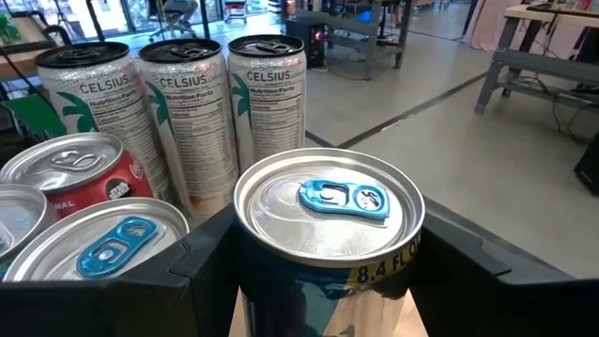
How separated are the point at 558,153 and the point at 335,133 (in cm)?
153.8

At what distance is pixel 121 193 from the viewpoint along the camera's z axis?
158mm

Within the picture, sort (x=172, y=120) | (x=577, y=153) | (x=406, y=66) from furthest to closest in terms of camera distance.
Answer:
1. (x=406, y=66)
2. (x=577, y=153)
3. (x=172, y=120)

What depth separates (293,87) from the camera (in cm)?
21.2

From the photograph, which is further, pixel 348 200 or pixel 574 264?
pixel 574 264

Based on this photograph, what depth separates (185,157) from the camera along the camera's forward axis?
0.229m

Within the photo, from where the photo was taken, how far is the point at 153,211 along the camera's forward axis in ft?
0.374

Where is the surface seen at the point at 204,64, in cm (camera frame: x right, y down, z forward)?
(-6.1, -6.7, 19.6)

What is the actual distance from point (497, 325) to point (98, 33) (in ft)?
14.439

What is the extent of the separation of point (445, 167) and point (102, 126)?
82.25 inches

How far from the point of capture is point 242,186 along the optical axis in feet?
0.300

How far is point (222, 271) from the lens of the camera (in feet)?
0.265

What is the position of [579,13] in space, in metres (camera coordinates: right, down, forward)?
(1.774, -0.979, 1.915)

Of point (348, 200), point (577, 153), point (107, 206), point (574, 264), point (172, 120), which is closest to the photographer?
point (348, 200)

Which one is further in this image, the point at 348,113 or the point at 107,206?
the point at 348,113

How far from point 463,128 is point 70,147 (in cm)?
264.4

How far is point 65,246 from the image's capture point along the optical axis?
4.02 inches

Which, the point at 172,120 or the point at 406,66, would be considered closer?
the point at 172,120

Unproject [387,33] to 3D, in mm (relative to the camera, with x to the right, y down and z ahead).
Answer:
(1057, -1620, 3641)

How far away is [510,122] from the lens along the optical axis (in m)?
2.436

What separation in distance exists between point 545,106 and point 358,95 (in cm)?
162.9

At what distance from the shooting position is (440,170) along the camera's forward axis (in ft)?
6.441

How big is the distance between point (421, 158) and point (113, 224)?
84.89 inches
